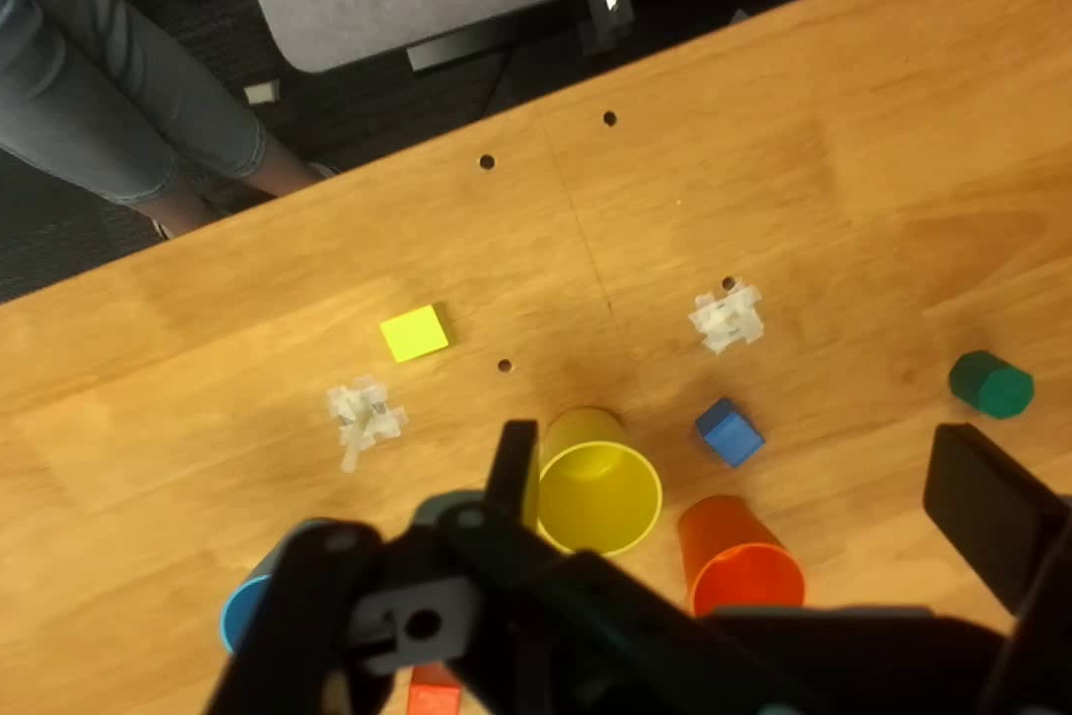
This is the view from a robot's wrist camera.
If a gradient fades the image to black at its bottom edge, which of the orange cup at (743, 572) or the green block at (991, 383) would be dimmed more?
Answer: the orange cup
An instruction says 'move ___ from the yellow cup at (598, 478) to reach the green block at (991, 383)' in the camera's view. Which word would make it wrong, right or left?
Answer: left
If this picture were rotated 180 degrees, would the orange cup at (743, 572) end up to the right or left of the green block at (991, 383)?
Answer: right
